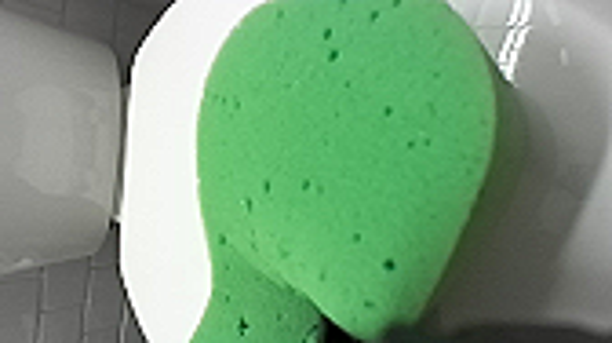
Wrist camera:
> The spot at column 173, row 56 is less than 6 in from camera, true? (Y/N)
N.
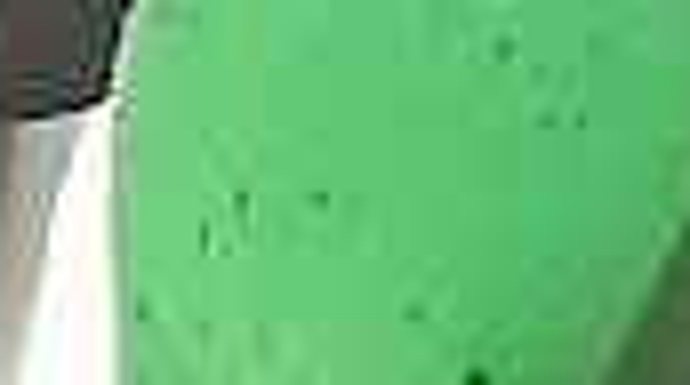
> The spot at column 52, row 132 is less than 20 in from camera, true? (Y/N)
Y.
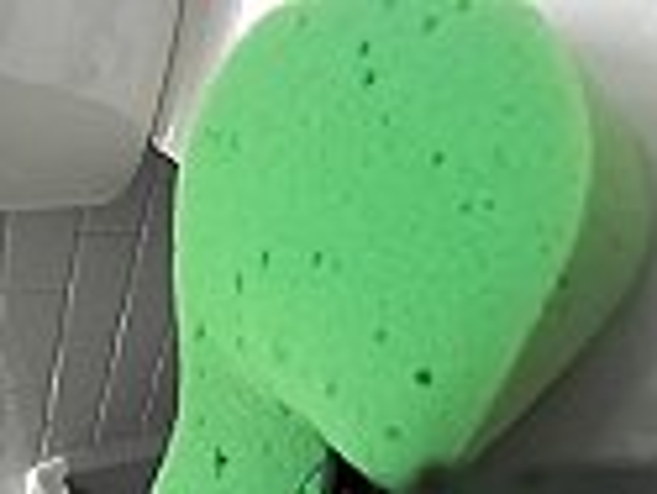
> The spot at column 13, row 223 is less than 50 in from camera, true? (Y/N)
Y.
